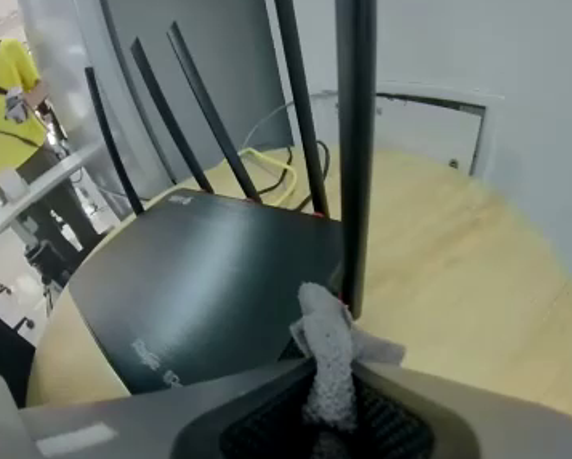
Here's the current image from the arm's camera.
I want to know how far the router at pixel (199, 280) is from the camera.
0.170 metres
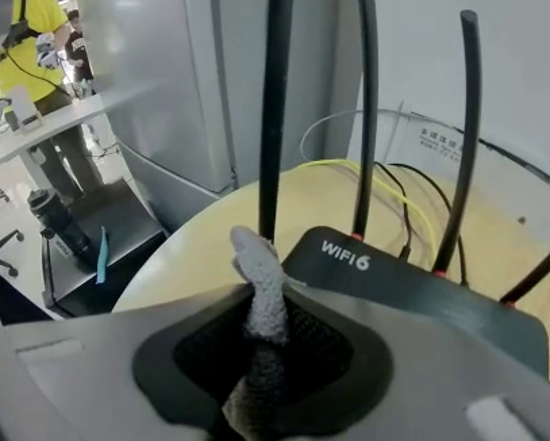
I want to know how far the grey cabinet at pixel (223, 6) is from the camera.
0.168 metres
